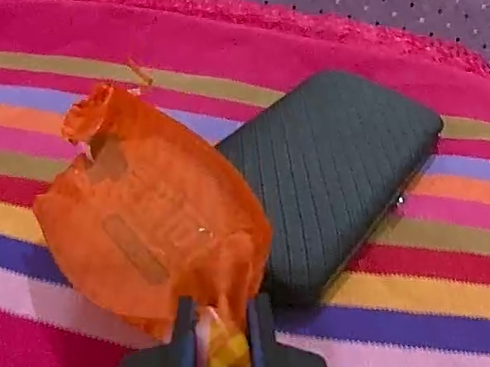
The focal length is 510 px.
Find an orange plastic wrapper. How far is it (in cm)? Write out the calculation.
Pixel: (153, 212)
Edge pixels: (103, 309), (241, 175)
Apparent span = sqrt((241 - 103)**2 + (309 - 175)**2) = 192 px
Actual span ~ 6.0 cm
Depth = focal length * actual span / apparent span = 510 * 6.0 / 192 = 15.9 cm
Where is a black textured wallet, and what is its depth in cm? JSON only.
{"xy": [334, 172], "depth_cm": 21.9}
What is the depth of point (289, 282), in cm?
17.6
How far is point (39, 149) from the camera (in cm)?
24.2
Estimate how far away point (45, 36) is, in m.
0.320
